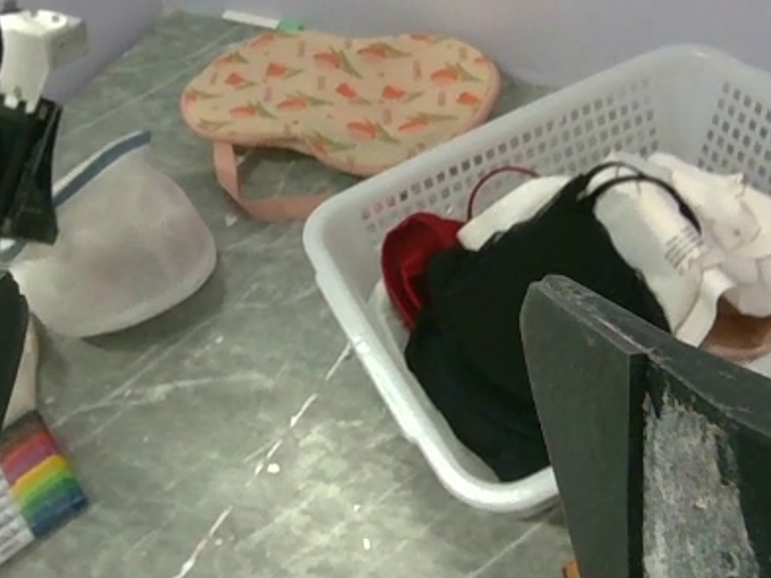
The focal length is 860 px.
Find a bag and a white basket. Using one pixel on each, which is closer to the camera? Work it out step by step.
Bag: pixel (355, 101), depth ~ 80.3 cm
White basket: pixel (685, 105), depth ~ 65.6 cm
Compare the depths: 65.6 < 80.3
Closer: white basket
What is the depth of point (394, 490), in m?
0.558
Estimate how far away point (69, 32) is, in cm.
58.2
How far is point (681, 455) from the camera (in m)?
0.087
